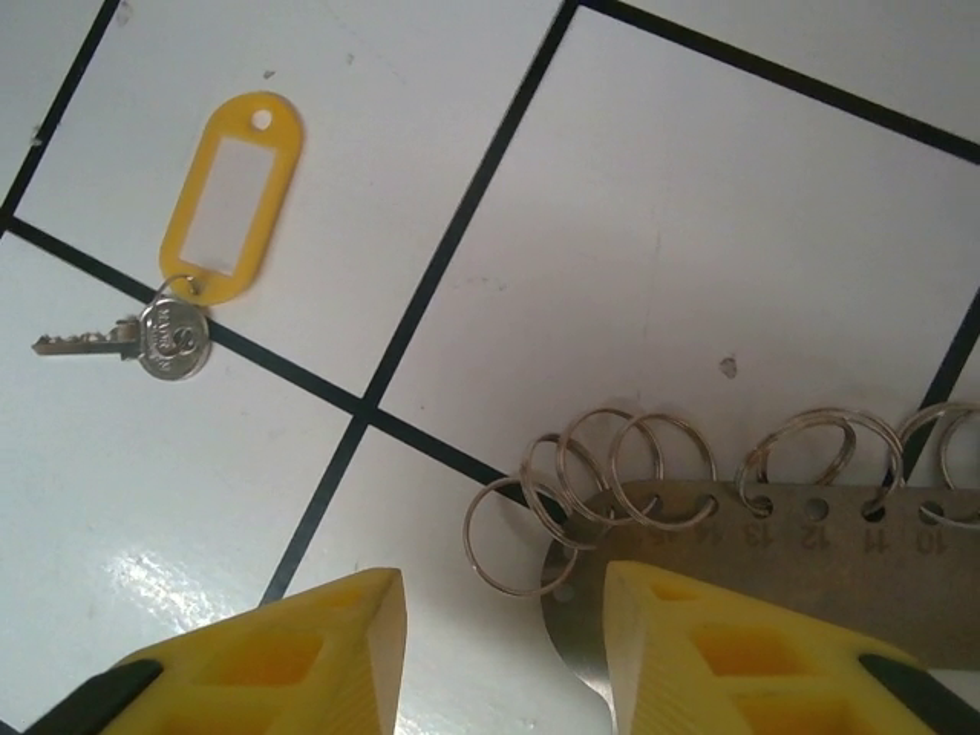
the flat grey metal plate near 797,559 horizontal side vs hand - right
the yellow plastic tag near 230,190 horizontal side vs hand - left
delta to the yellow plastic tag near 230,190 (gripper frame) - left 6.0 cm, up 4.9 cm, forward 7.0 cm
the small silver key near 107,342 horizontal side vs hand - left
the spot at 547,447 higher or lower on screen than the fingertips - higher
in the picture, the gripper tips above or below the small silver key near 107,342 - below
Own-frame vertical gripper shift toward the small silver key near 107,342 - up
